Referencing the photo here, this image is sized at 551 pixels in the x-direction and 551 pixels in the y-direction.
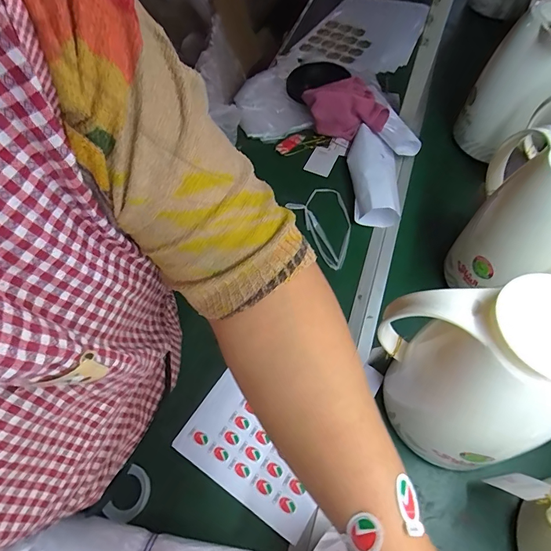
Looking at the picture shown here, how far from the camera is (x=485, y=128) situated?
0.839 metres

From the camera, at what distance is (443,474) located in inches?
18.39

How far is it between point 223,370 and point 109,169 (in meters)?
0.382

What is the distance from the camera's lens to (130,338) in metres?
0.317

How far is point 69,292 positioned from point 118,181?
7.7cm

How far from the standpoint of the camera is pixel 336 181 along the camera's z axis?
0.704 metres

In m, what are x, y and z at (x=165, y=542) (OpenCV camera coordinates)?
(-0.116, 0.282, 0.403)

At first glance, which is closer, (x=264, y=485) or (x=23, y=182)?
(x=23, y=182)

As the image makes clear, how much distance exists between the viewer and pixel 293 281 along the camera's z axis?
261mm

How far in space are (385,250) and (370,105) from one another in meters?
0.307

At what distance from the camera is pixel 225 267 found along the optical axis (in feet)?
0.856

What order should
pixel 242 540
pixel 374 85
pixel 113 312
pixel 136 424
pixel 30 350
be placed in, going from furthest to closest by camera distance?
1. pixel 374 85
2. pixel 242 540
3. pixel 136 424
4. pixel 113 312
5. pixel 30 350

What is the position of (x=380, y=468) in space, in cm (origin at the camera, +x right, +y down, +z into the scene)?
(6.1, 11.3, 22.2)

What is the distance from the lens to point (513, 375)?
0.295 meters

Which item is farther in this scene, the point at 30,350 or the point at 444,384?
the point at 444,384

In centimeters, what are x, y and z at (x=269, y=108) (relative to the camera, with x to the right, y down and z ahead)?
(-1.3, -35.8, 81.5)

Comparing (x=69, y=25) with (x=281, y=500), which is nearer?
(x=69, y=25)

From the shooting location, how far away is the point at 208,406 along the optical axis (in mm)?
510

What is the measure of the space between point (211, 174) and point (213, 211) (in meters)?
0.022

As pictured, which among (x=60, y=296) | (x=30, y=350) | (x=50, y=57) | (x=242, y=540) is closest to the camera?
(x=50, y=57)

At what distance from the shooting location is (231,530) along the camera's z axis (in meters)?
0.432

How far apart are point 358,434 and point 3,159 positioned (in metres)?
0.234

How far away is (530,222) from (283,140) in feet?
1.526
